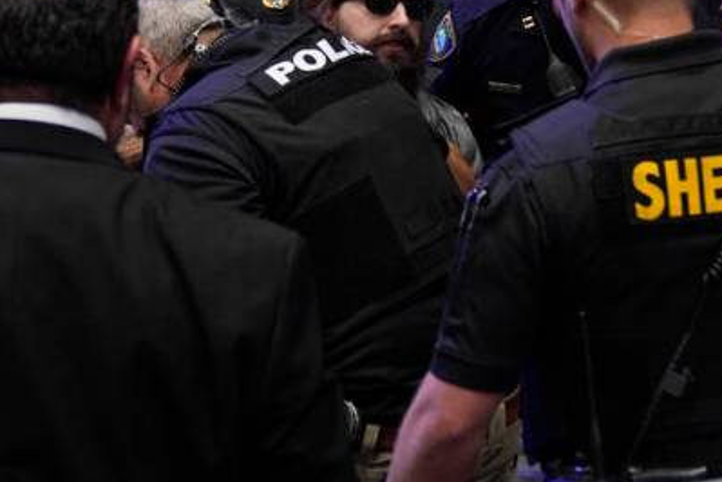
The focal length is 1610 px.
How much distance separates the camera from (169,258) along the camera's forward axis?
1797 millimetres

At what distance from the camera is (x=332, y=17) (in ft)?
11.8

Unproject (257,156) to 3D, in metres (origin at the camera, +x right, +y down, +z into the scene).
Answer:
(-0.18, -0.15, 2.88)

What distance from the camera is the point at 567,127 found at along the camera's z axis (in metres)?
2.41

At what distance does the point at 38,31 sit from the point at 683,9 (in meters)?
1.12

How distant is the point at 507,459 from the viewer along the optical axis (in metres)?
3.26

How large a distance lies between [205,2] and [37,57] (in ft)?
6.28

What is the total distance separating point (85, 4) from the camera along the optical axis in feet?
5.98

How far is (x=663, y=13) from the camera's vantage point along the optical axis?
2493 millimetres

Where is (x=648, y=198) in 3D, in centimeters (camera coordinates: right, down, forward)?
(42, -6, 238)

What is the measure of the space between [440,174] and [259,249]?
1256 millimetres

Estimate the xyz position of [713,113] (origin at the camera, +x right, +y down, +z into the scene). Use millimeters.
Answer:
(530, -192, 2430)

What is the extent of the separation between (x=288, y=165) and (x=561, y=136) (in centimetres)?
65

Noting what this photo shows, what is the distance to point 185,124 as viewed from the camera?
9.56 feet

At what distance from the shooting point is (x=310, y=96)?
2.93 metres

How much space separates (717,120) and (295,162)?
800 mm

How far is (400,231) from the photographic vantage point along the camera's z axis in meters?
2.98
